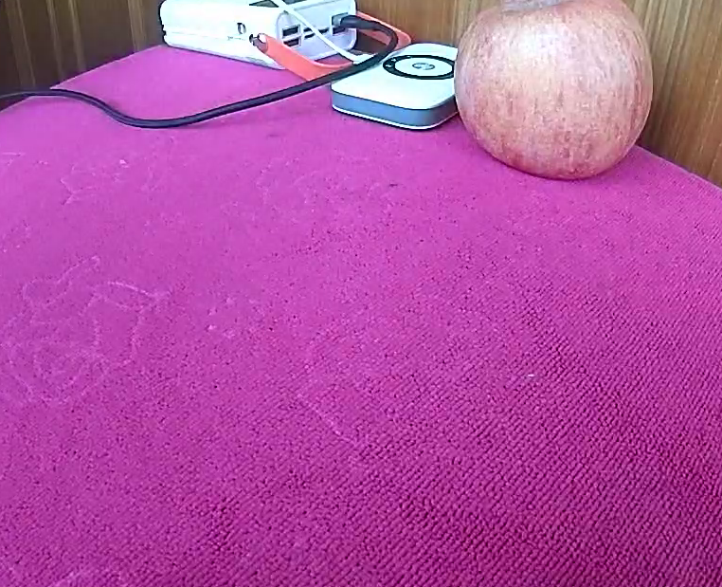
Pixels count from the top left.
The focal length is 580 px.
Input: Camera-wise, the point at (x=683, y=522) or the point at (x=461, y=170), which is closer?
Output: the point at (x=683, y=522)
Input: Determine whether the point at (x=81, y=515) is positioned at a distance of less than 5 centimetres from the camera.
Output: no
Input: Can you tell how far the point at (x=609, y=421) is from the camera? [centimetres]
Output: 13.8 centimetres
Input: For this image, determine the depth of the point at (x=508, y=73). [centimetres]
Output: 20.3 centimetres
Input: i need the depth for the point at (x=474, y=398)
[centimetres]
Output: 14.4 centimetres
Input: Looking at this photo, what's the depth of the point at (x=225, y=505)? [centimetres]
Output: 12.1 centimetres
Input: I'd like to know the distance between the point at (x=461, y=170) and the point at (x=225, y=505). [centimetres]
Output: 16.6 centimetres
